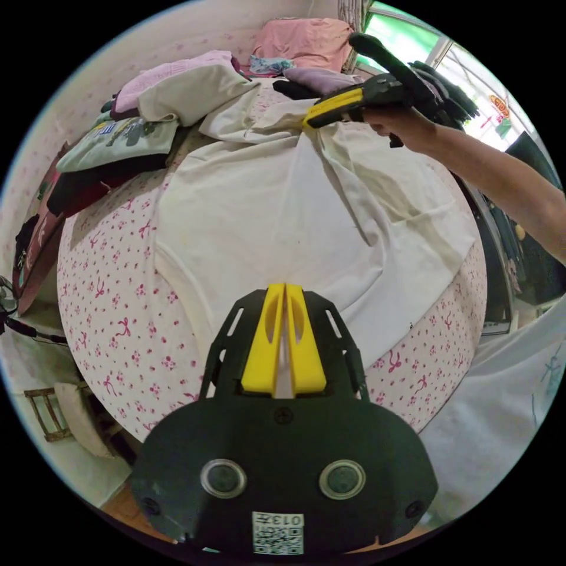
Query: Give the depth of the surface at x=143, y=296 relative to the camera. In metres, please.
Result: Roughly 0.155 metres.
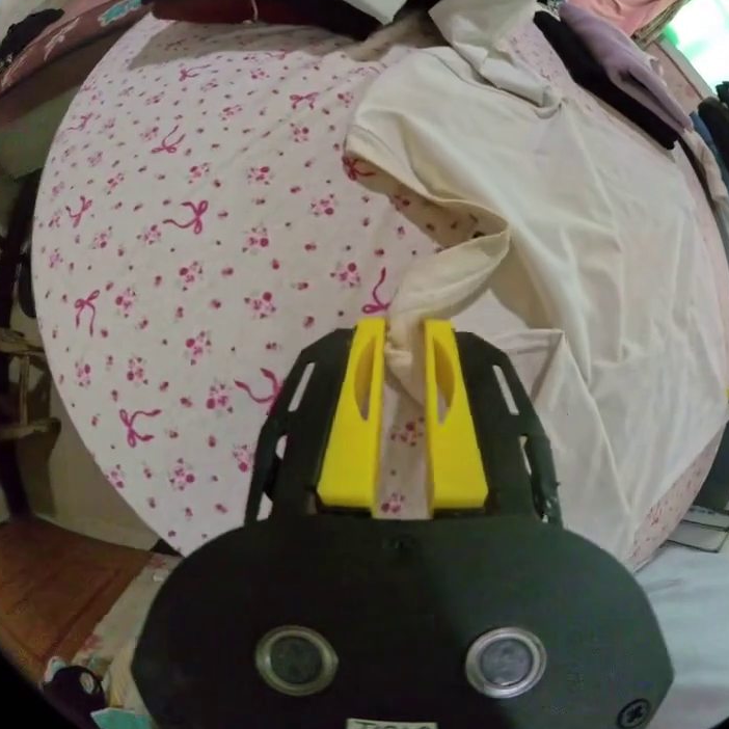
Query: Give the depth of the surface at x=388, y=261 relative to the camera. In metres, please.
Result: Roughly 0.178 metres.
